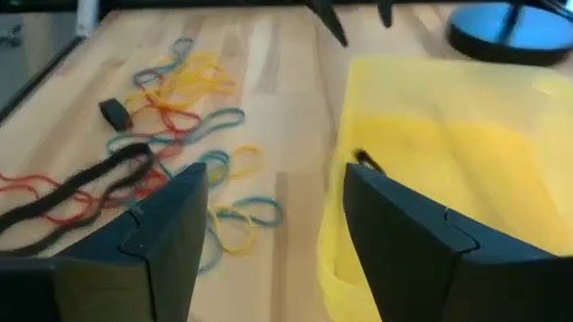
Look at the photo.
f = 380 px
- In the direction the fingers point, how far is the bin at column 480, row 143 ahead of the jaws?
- I'd say 23.3 centimeters.
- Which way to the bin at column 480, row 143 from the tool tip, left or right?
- Hmm, right.
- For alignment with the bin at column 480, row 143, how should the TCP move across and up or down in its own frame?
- You'd move 21.5 centimeters right and 9.3 centimeters down.
